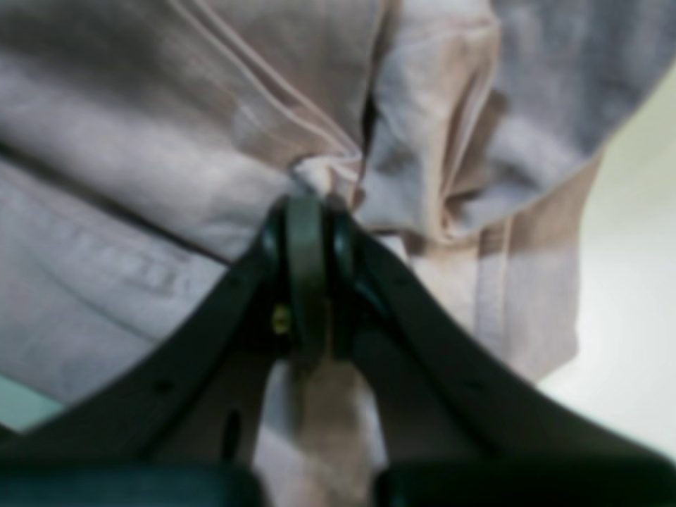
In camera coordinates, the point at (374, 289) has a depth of 8.4 cm.
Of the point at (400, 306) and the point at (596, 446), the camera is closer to the point at (596, 446).
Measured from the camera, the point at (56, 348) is 12.2 cm away.
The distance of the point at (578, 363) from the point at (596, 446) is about 7.7 cm.
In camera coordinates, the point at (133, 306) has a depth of 12.0 cm.
